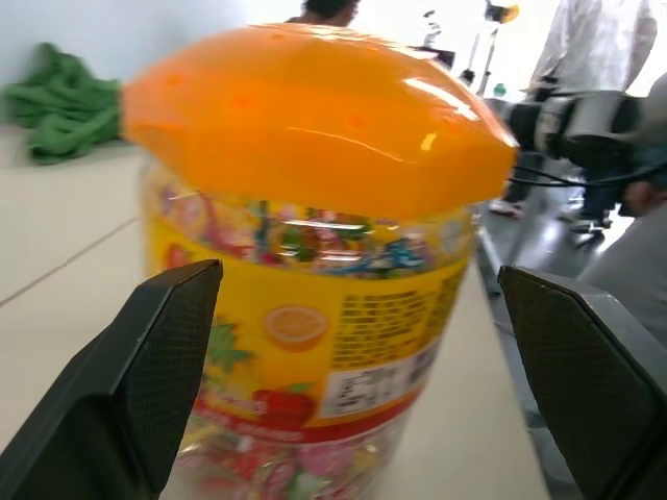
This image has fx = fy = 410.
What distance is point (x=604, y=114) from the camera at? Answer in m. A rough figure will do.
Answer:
0.36 m.
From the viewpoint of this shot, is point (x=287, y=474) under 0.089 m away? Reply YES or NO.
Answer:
NO.
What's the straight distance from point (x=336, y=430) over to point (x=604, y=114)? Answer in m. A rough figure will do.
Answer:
0.38 m.
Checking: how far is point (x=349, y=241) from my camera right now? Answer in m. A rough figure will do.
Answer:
0.11 m.
